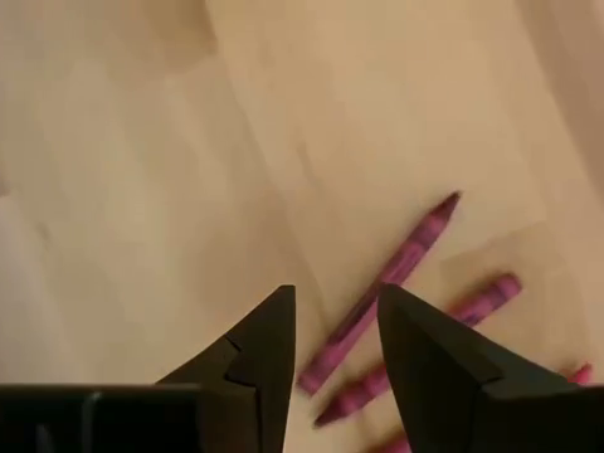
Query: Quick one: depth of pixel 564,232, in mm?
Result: Roughly 153 mm from the viewpoint.
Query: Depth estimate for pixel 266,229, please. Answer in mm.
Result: About 152 mm from the camera.
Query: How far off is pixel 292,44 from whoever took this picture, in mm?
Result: 152 mm, roughly.
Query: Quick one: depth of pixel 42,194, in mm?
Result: Maybe 151 mm.
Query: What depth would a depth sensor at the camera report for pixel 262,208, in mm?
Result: Around 152 mm.
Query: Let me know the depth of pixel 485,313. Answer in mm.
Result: Roughly 151 mm from the viewpoint.
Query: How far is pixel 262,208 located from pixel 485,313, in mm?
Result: roughly 92 mm
